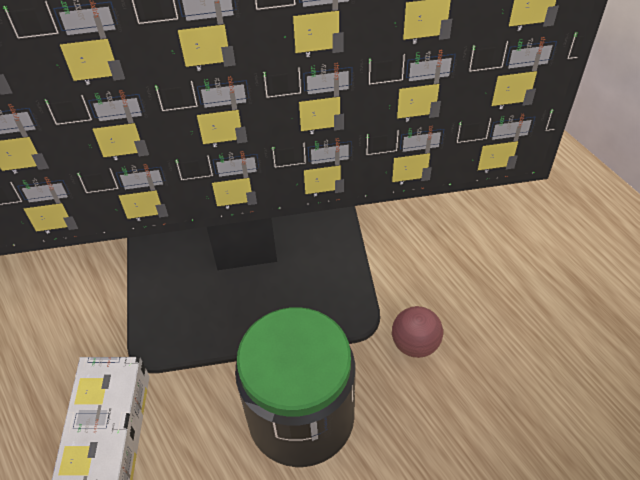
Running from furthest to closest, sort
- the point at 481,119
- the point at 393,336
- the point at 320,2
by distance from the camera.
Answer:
the point at 393,336, the point at 481,119, the point at 320,2

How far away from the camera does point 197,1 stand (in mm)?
432

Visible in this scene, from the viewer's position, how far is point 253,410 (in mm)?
504

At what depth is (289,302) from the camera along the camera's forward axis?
64.7 cm

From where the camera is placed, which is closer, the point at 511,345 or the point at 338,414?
the point at 338,414

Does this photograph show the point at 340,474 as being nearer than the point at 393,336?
Yes

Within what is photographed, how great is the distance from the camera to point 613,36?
828 millimetres

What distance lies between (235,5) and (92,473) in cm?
34.4

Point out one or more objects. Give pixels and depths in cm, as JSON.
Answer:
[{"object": "monitor", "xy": [266, 141], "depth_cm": 53.3}]

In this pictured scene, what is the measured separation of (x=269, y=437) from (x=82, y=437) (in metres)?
0.144

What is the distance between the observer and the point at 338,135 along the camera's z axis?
0.540 m

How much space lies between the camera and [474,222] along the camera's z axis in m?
0.706

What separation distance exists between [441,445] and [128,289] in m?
0.304

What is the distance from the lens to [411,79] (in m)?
0.507

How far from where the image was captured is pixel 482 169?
0.597 meters

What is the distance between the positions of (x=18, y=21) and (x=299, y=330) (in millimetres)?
265

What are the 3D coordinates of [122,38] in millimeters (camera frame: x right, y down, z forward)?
(-119, -122, 444)

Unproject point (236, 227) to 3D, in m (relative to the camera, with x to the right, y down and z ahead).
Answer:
(-0.071, -0.011, 0.624)
